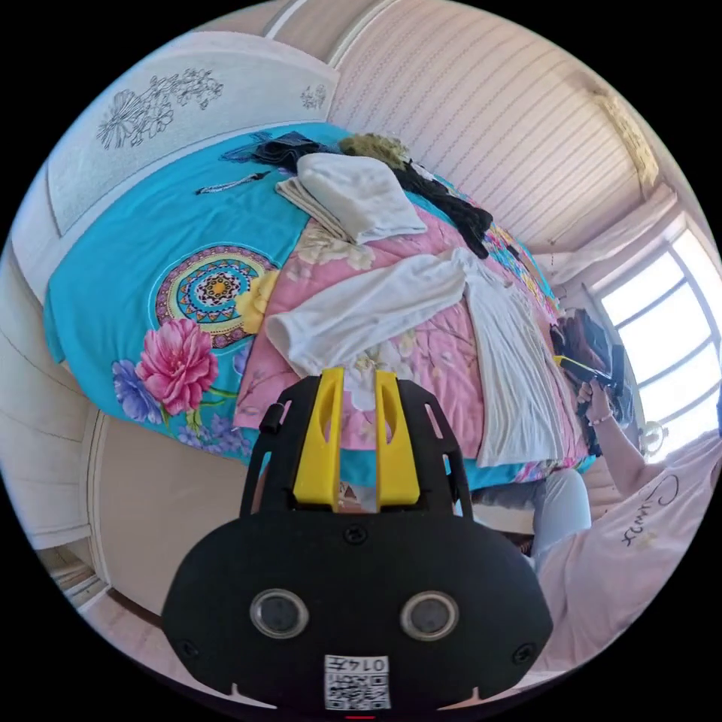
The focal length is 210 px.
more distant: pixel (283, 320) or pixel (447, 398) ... Pixel (447, 398).
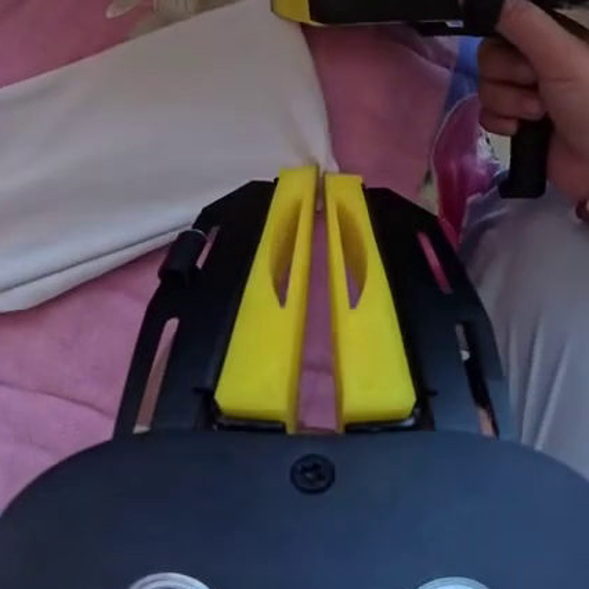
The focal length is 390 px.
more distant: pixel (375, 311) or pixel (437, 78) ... Pixel (437, 78).
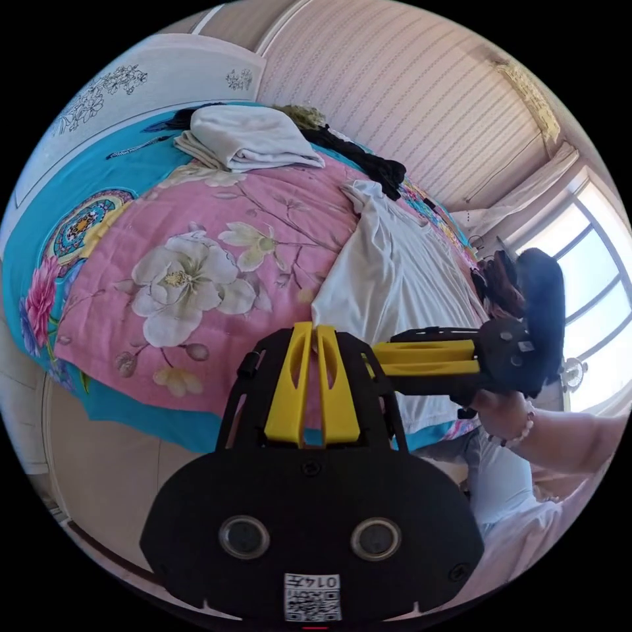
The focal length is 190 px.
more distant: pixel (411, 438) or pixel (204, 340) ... Pixel (411, 438).
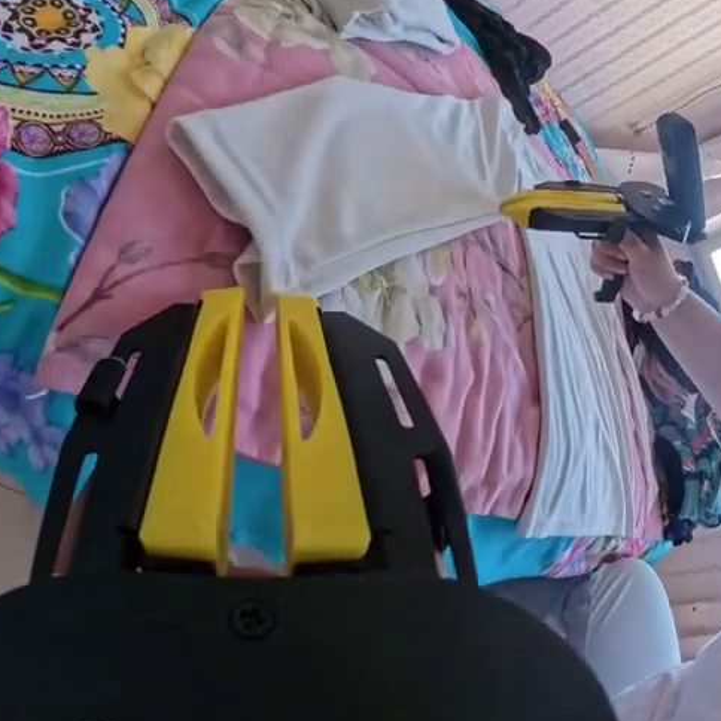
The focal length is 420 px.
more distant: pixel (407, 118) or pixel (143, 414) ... Pixel (407, 118).
